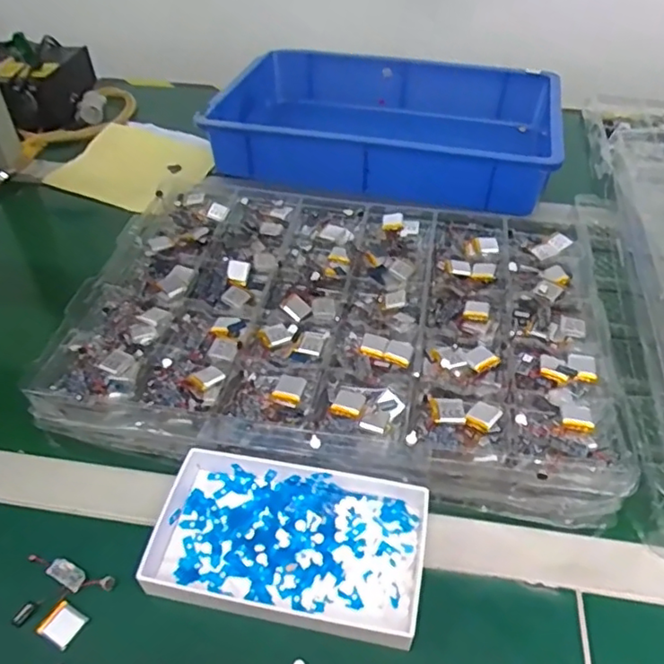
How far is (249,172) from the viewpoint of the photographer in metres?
0.791

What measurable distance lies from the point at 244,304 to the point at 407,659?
30.4cm

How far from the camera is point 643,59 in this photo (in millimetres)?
1808

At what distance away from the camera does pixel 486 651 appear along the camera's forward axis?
1.203 feet

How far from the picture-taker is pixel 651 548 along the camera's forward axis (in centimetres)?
41.6

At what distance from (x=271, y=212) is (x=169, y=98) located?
1.979 ft

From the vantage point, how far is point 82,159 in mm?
841

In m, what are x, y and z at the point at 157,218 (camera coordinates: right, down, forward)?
(-0.182, -0.118, 0.626)

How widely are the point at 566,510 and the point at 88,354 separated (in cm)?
37.9

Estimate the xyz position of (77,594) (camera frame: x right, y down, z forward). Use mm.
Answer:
(-166, 172, 392)

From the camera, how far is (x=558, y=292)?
1.744 feet

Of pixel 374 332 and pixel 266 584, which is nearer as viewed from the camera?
pixel 266 584

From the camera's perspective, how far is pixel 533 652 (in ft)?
1.206

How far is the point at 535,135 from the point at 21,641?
88.0 centimetres

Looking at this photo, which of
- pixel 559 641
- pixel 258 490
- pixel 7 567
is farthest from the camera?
pixel 7 567

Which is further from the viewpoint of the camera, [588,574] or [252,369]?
[252,369]

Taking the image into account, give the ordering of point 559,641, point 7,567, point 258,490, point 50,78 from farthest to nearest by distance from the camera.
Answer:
point 50,78 > point 7,567 > point 258,490 > point 559,641

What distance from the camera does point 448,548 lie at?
411 mm

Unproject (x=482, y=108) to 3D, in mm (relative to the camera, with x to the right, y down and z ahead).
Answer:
(229, -341, 913)

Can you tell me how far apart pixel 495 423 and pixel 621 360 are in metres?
0.176

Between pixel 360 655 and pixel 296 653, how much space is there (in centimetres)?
3.9

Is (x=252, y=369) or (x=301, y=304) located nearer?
(x=252, y=369)

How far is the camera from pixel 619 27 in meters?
1.789
